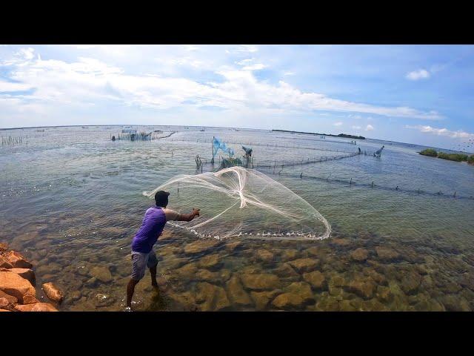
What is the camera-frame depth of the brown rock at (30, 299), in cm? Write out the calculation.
Edge pixels: (22, 302), (39, 301)
Real size across the view ≈ 33.2 cm
Apparent size = √((39 - 22)² + (302 - 301)²) = 17 px
Focal length ≈ 250 px
Depth = focal length · real size / apparent size = 250 · 33.2 / 17 = 488.2 cm
